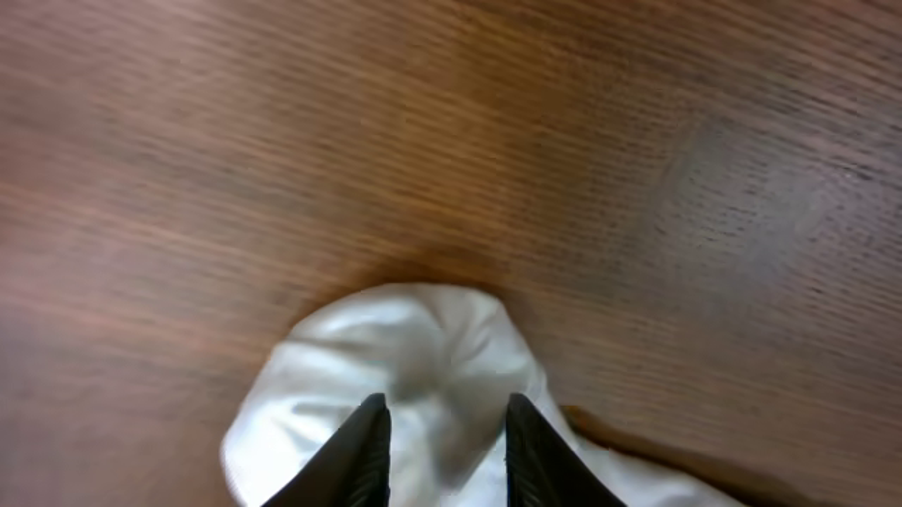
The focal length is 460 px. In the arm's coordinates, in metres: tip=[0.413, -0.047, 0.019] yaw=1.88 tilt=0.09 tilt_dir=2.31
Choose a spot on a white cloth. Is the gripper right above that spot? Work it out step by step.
White cloth: pixel (417, 342)
Spot straight below the gripper: (442, 361)
Offset right in the image: about -0.007 m
Offset up in the image: about 0.005 m
Image right, in the arm's axes = (cos(yaw), sin(yaw)) = (cos(1.88), sin(1.88)) = (-0.304, 0.953)
Image up, in the arm's axes = (-sin(yaw), cos(yaw)) = (-0.953, -0.304)
Move = offset right * image right + offset up * image up = -0.007 * (-0.304, 0.953) + 0.005 * (-0.953, -0.304) = (-0.003, -0.008) m
New position = tip + move = (0.413, -0.047) + (-0.003, -0.008) = (0.410, -0.055) m
Distance to move = sqrt((-0.003)^2 + (-0.008)^2) = 0.009 m
Lined up (within 0.02 m)? 0.009 < 0.02, so yes
